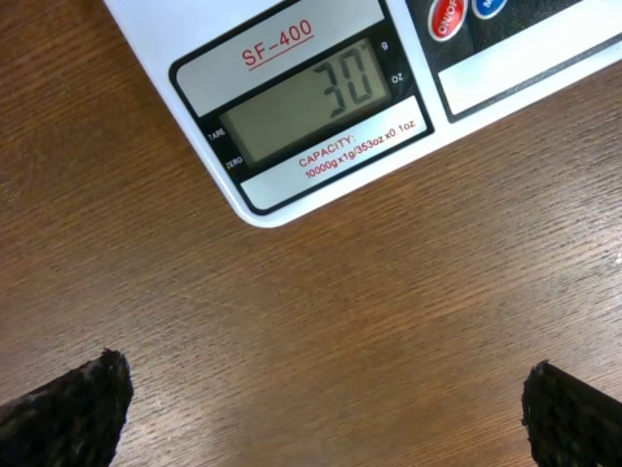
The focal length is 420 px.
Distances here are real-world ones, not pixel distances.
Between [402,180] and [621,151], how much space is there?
0.278 ft

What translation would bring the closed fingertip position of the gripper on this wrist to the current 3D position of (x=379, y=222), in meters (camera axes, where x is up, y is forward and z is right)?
(0.038, 0.070, 0.022)

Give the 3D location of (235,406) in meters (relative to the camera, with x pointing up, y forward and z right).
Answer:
(-0.080, 0.195, -0.035)

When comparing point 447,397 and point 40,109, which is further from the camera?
point 447,397

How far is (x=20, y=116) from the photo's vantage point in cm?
15.8

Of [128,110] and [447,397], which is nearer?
[128,110]

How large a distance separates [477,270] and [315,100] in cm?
9.6

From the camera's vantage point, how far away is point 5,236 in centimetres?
17.3

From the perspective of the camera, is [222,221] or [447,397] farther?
[447,397]

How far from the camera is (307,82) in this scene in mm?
132

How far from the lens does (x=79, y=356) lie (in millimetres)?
190

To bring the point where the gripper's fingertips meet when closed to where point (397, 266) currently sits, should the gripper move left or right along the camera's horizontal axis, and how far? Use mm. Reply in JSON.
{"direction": "right", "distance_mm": 31}

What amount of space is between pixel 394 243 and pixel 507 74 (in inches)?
2.85

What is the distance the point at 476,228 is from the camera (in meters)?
0.165

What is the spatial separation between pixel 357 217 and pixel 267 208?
3.7 cm

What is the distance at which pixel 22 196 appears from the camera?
0.168 metres

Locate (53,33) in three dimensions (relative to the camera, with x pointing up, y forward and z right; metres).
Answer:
(0.069, 0.149, -0.088)

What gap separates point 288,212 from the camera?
0.491 feet

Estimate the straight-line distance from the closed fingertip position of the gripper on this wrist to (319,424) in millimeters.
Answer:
116

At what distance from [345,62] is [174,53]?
0.052 m

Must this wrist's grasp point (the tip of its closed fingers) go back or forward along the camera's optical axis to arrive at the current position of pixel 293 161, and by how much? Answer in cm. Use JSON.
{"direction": "forward", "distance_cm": 4.7}

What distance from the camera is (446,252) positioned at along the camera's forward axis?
168 mm

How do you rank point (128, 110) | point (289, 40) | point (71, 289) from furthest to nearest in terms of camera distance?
1. point (71, 289)
2. point (128, 110)
3. point (289, 40)

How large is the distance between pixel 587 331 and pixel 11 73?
249mm

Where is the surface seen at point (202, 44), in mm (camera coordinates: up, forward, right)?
(56, 127, -32)

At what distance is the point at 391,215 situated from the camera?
0.164 meters

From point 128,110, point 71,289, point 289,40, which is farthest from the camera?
point 71,289
